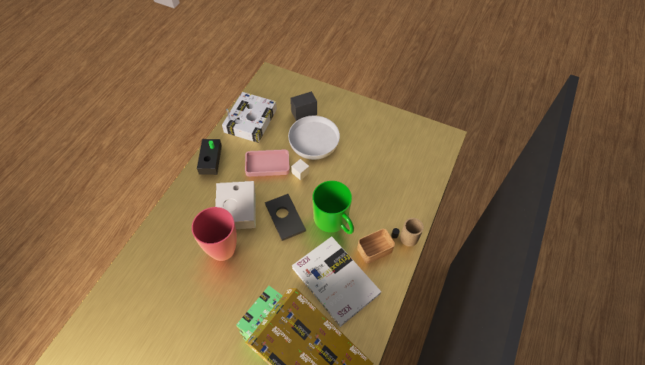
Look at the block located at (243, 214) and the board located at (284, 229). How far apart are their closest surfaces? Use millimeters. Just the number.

25

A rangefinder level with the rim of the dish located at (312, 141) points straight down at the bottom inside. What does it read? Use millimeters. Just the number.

20

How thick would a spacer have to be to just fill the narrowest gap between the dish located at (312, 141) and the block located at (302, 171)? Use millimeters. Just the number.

23

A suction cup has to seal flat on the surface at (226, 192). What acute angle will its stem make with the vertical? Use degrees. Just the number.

0

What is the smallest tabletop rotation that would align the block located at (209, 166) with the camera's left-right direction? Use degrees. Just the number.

90

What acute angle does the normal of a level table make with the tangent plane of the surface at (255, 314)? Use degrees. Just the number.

90

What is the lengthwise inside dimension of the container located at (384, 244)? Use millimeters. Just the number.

75

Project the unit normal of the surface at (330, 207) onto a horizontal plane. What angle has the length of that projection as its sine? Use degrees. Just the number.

0

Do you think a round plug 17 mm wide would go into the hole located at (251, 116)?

Yes

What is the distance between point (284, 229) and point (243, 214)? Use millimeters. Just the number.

108

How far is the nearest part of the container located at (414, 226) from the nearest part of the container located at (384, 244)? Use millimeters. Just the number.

30

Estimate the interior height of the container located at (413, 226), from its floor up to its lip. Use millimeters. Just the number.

61

